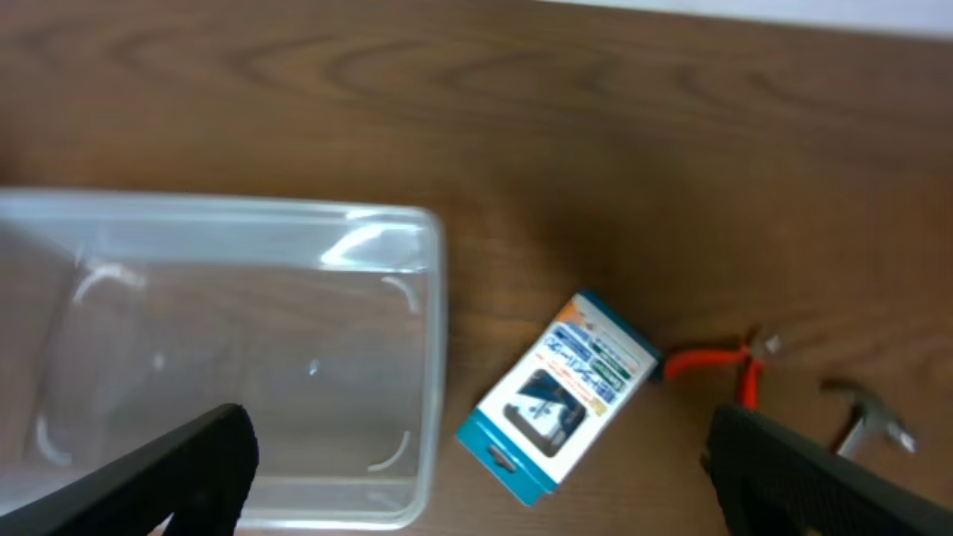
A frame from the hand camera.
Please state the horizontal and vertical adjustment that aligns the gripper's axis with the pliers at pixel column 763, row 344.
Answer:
right 23.1 centimeters, down 14.6 centimeters
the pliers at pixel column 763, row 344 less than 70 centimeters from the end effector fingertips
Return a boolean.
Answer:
true
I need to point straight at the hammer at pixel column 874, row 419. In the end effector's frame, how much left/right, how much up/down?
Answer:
right 30.5 centimeters, down 18.6 centimeters
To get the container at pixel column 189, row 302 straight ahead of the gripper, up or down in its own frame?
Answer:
down
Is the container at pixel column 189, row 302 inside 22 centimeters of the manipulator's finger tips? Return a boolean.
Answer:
false
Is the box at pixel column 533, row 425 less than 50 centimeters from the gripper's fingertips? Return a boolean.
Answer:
true
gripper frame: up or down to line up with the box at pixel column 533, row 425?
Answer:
down
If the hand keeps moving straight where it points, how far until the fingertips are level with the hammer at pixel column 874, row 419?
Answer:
21.4 centimeters
